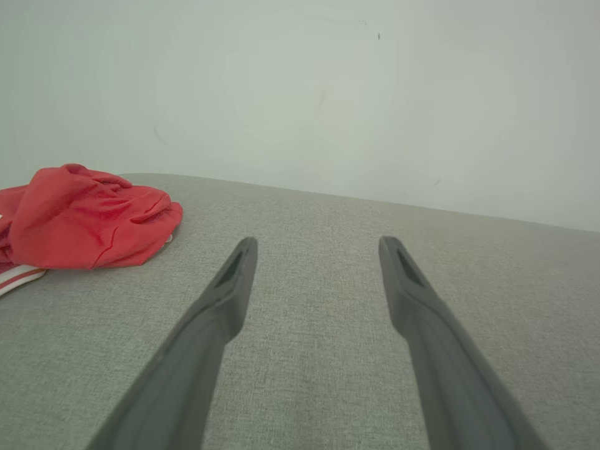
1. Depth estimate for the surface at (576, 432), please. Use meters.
0.180 meters
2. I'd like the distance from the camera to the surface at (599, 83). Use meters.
0.529 meters
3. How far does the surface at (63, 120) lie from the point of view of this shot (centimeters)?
62.7 centimeters
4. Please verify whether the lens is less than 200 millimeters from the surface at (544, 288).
nope
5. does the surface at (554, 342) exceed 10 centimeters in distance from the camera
yep
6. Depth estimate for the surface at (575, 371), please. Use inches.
8.5 inches
